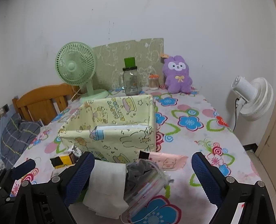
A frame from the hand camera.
Estimate depth: the worktop @ 194,137. Give it in centimeters. A rough figure will do.
30 centimeters
Estimate the camera's range to the white folded cloth @ 105,184. Give it in centimeters. A rough figure will do.
16 centimeters
Ranking the surface at 163,73 and the yellow fabric bin @ 111,125 by distance from the camera, which comes out farther?
the surface at 163,73
